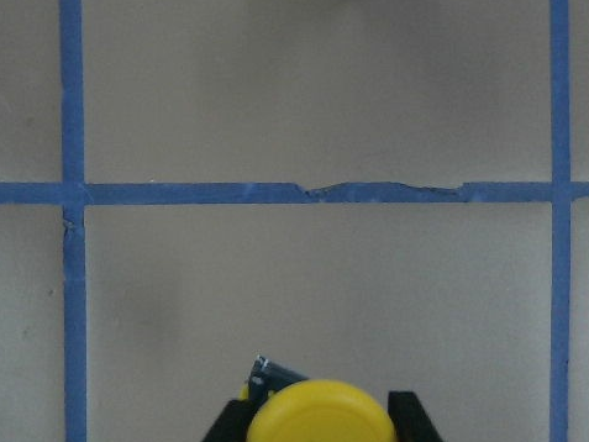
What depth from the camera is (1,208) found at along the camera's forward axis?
0.842ft

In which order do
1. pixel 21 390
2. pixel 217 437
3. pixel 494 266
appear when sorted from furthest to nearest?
pixel 494 266 > pixel 21 390 > pixel 217 437

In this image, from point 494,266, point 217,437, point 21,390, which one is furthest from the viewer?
point 494,266

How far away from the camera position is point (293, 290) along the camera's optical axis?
0.903 feet

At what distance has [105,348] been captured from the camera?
265 mm

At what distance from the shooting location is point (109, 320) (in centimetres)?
26.5

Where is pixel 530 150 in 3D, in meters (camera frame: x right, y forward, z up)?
(0.116, 0.288, 0.035)

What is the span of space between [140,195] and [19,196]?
54 mm

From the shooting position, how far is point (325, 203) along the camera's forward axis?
27.6cm

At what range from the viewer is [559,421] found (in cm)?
29.5

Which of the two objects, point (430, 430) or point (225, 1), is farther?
point (225, 1)

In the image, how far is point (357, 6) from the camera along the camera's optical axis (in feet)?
0.900

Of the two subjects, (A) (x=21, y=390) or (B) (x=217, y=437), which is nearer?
(B) (x=217, y=437)

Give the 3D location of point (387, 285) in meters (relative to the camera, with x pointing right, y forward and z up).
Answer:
(0.045, 0.281, -0.032)

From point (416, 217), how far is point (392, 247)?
0.74 inches

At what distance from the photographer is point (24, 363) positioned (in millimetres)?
260

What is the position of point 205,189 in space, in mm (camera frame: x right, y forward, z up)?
(-42, 268, 15)

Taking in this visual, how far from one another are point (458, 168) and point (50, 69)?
198 mm

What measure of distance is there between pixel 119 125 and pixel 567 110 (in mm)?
218

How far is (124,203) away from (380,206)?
122mm

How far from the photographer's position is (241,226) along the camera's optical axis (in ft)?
0.889

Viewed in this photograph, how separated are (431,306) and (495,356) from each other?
0.137 ft
